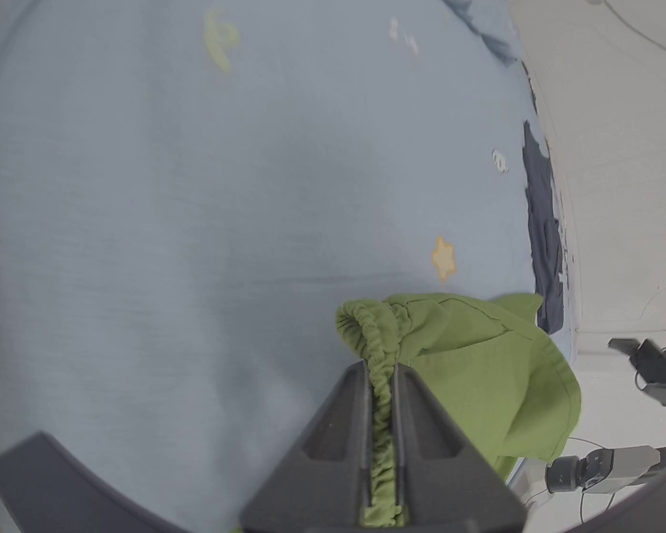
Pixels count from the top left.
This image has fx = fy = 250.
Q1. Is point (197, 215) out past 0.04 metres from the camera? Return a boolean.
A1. True

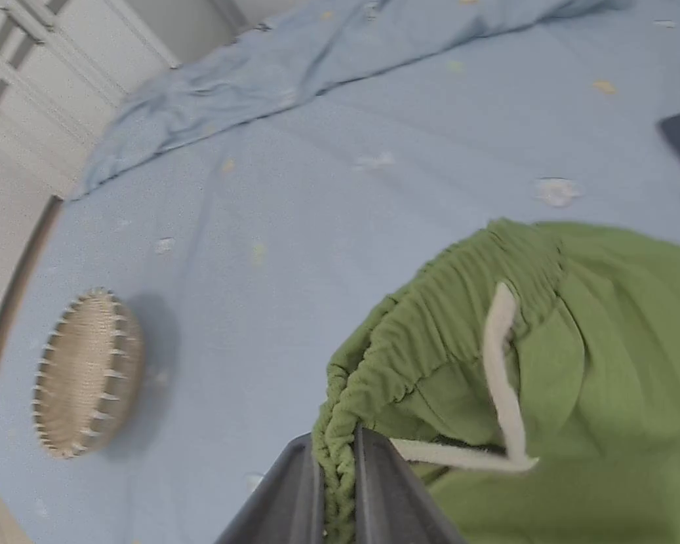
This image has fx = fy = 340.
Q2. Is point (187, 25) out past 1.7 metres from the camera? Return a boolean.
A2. False

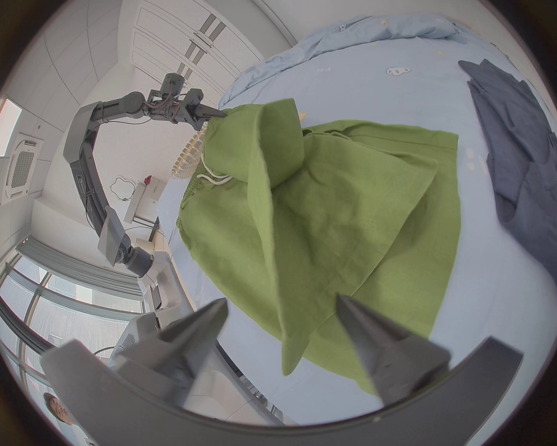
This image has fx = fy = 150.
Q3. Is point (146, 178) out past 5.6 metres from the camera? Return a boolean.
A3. False

